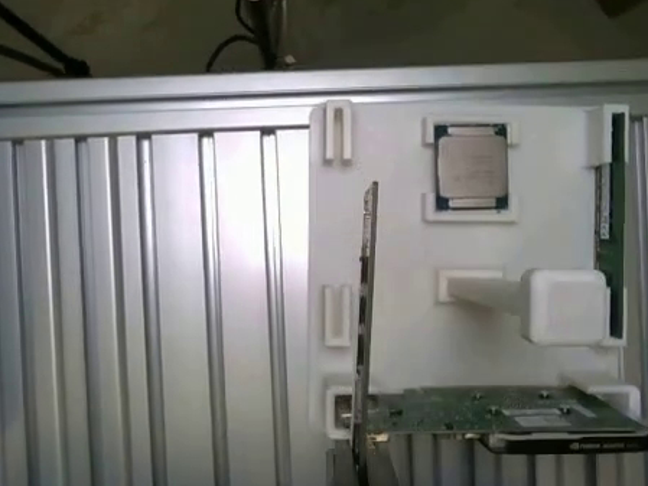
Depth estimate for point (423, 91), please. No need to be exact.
Around 15in.
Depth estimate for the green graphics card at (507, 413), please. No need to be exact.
Around 12in.
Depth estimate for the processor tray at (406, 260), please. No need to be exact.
Around 14in.
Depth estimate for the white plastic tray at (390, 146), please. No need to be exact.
Around 14in.
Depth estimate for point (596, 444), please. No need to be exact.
Around 11in.
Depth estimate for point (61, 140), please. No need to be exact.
Around 14in.
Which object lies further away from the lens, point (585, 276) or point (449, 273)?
Looks like point (449, 273).
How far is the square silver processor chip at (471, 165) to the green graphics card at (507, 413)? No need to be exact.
Straight line: 6in.
